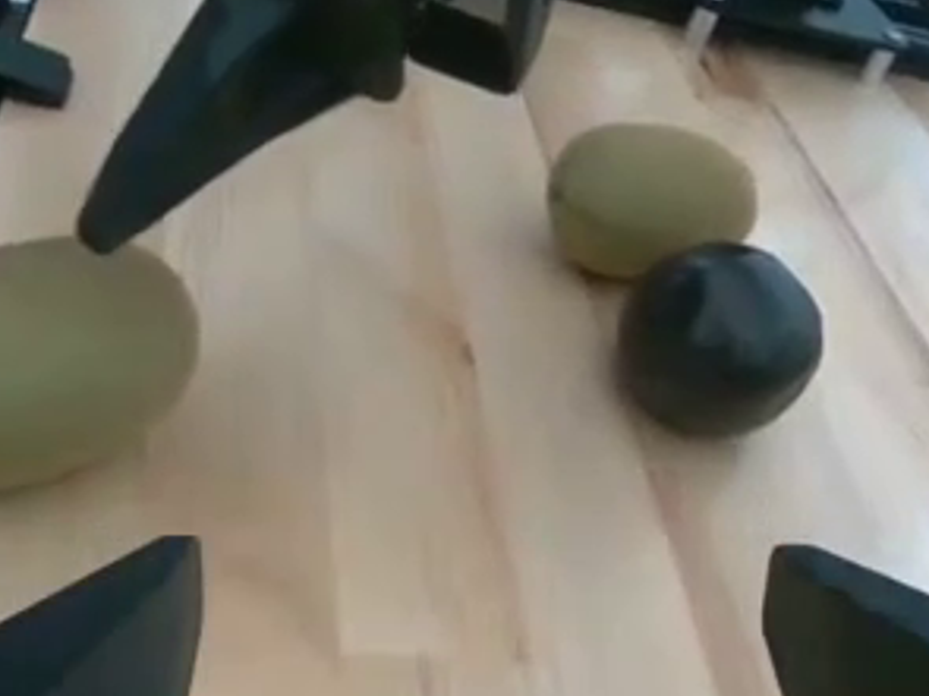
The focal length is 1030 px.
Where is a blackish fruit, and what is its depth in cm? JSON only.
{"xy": [722, 338], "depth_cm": 28.0}
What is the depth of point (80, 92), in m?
0.353
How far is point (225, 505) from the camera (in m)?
0.247
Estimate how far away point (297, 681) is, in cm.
21.9
